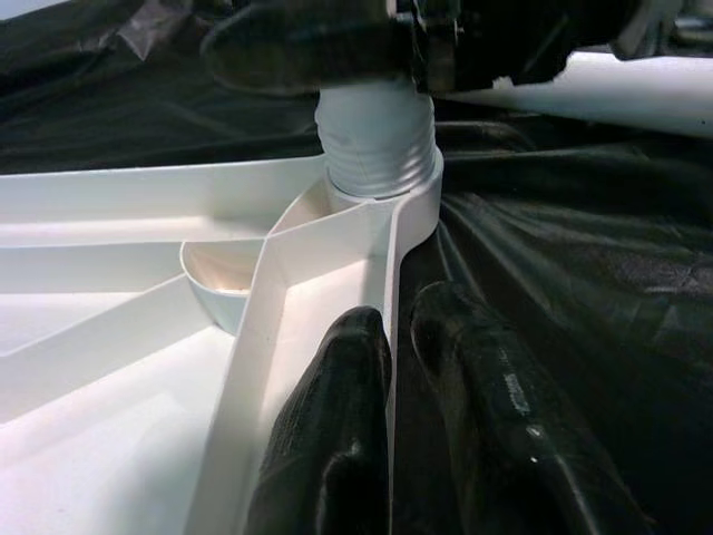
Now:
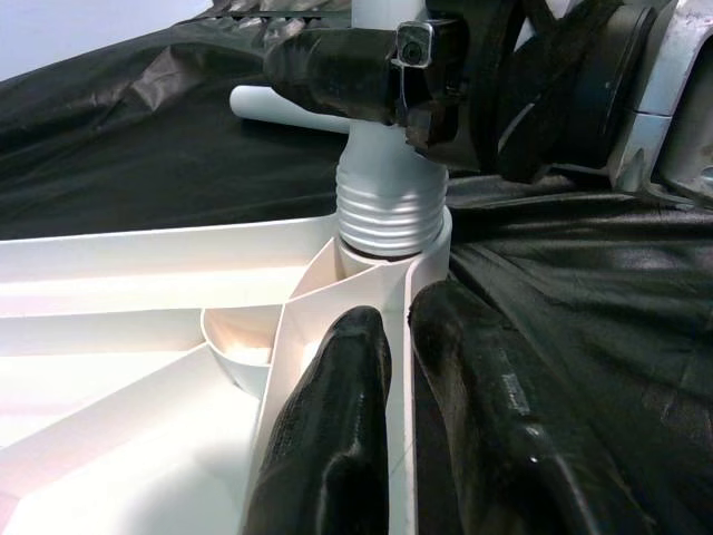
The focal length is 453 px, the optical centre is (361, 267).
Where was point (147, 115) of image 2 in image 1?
[136, 64]
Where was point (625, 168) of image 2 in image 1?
moved
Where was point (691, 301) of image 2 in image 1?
[680, 242]
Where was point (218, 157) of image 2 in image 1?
[207, 104]
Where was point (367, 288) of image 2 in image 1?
[350, 223]
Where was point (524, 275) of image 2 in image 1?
[512, 218]
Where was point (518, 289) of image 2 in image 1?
[506, 230]
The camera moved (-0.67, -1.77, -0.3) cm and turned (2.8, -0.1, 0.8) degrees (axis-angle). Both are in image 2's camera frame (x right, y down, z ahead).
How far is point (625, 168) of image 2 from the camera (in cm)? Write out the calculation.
Same point in image 1: it moved, so can't triangulate
Depth by eye: about 11.5 cm
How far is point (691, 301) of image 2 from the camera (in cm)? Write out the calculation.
Same point in image 1: (680, 242)
Lens distortion: small
Corrected for the turn = (680, 242) rotated by (-2.8, 0.1, -0.8) degrees = (680, 260)
Parallax in y = 260 - 301 = -41 px
Pixels from centre = 260 - 267 = -7 px
Depth = (focal length * move down - pixels from centre * move ahead) / parallax = (453 * (-1.77) - (-7) * (-0.3)) / (-41) = (-801.81 - 2.1) / (-41) = -803.91 / (-41) = 19.6 cm
